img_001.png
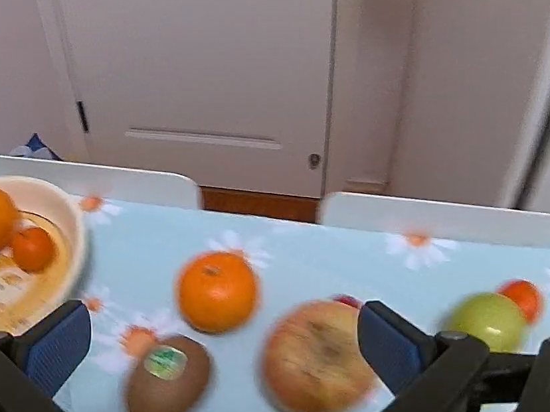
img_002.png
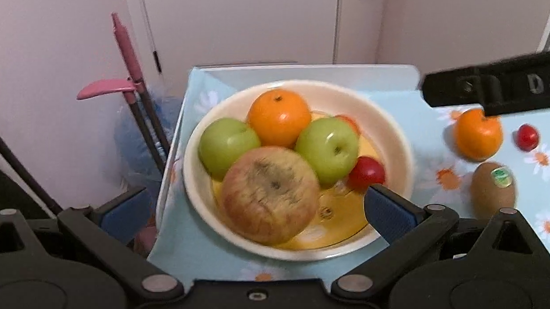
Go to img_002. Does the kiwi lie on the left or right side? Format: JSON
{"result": "right"}
